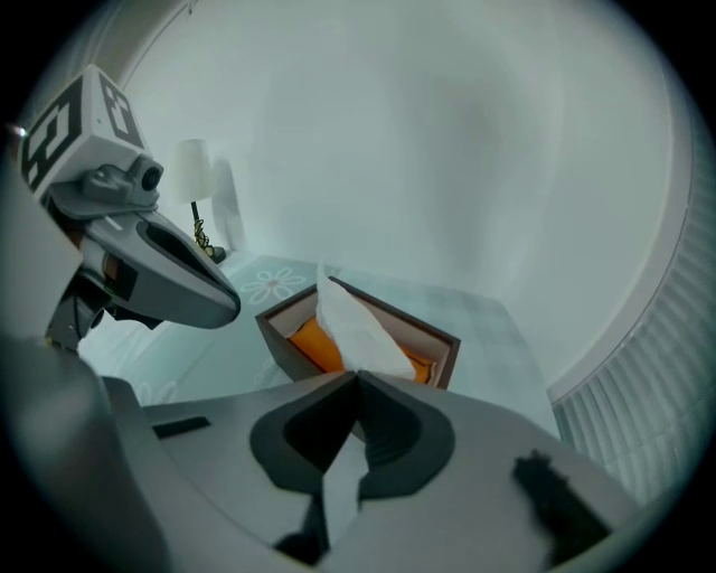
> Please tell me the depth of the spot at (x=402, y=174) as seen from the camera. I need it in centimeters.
32.5
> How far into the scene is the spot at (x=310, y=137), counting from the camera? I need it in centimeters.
31.6
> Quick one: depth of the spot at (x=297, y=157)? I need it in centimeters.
34.5
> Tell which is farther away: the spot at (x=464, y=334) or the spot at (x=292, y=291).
spot at (x=292, y=291)
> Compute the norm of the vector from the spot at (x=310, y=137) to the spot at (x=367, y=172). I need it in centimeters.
16.7
